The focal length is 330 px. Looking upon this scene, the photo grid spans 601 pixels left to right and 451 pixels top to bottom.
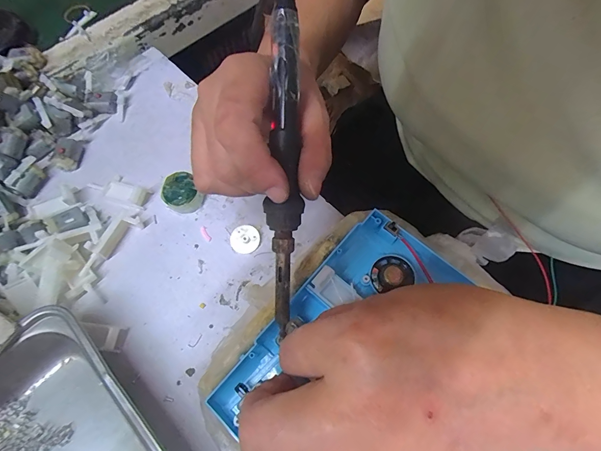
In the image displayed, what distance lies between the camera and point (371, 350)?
0.116m

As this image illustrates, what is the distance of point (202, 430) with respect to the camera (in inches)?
8.73

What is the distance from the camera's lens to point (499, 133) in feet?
0.637

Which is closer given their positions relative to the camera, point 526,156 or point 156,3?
point 526,156

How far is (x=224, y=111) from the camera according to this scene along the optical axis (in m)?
0.152

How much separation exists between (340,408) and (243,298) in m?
0.152

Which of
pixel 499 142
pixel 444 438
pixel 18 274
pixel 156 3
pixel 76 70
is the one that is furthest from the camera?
pixel 156 3

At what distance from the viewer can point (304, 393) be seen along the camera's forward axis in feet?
0.406

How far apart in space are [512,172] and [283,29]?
159 millimetres

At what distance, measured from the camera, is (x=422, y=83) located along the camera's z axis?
0.215 meters

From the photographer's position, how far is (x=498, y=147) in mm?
200

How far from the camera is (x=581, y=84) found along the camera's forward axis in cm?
15.5

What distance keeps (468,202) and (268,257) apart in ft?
0.602

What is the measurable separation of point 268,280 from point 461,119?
176mm

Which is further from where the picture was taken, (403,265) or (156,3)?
(156,3)

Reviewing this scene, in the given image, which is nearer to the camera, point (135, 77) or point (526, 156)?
point (526, 156)

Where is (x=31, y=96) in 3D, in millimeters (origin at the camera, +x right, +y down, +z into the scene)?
(-244, -117, 298)

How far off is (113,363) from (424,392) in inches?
8.68

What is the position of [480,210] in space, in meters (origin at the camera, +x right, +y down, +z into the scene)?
(0.157, -0.013, 0.286)

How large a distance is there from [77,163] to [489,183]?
342 millimetres

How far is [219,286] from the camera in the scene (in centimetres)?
25.9

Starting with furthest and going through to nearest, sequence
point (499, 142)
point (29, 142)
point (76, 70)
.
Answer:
1. point (76, 70)
2. point (29, 142)
3. point (499, 142)

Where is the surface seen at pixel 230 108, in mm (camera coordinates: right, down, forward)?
(-32, -54, 151)
